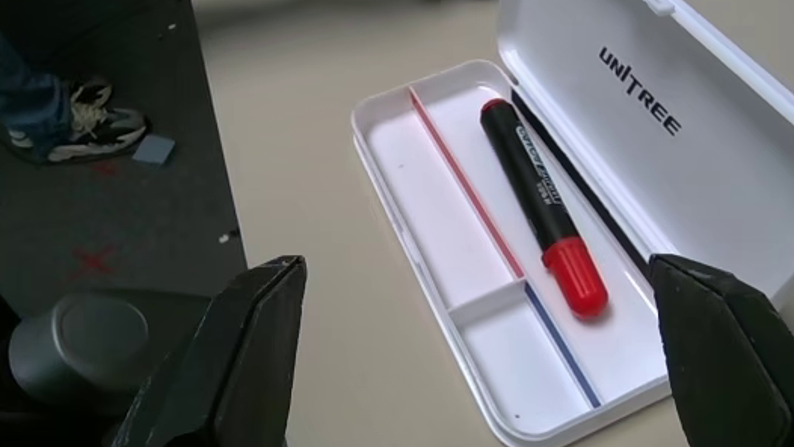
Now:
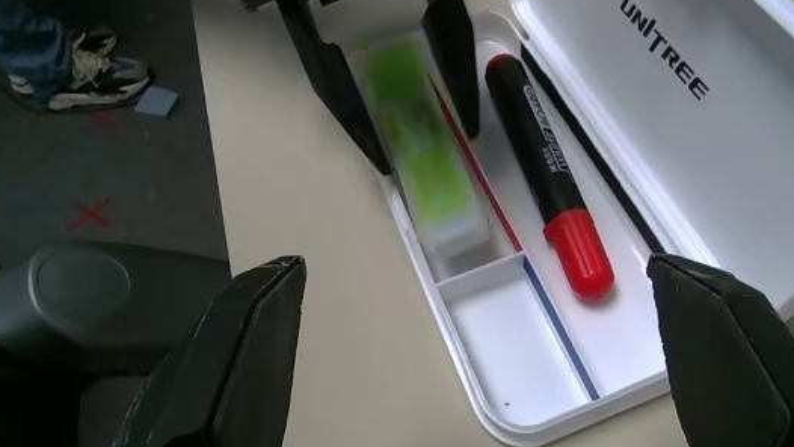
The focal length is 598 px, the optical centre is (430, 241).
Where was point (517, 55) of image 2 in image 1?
[508, 99]
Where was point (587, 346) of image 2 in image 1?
[588, 360]
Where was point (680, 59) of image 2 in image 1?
[654, 100]
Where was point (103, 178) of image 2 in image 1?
[103, 227]
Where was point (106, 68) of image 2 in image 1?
[103, 119]
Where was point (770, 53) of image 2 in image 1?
[729, 95]
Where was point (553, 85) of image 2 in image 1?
[543, 125]
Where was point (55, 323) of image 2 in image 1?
[79, 369]
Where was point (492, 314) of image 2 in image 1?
[500, 336]
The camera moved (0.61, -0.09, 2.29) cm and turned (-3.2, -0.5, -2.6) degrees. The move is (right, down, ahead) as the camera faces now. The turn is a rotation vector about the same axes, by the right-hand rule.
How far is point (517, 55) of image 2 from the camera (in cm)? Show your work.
Match in image 1: (508, 99)
Lens distortion: small
With the camera's turn undone = (508, 99) rotated by (3.2, 0.5, 2.6) degrees = (522, 67)
Disparity in y = 67 - 55 = 12 px
Pixels from centre = 67 - 241 = -174 px
Depth = (focal length * move down - pixels from centre * move ahead) / disparity = (598 * (-0.09) - (-174) * 2.29) / 12 = (-53.82 - (-398.46)) / 12 = 344.64 / 12 = 28.7 cm
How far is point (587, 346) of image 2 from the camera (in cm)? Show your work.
Match in image 1: (588, 360)
Lens distortion: small
With the camera's turn undone = (588, 360) rotated by (3.2, 0.5, 2.6) degrees = (587, 333)
Disparity in y = 333 - 346 = -13 px
Pixels from centre = 333 - 241 = 92 px
Depth = (focal length * move down - pixels from centre * move ahead) / disparity = (598 * (-0.09) - 92 * 2.29) / (-13) = (-53.82 - 210.68) / (-13) = -264.5 / (-13) = 20.3 cm
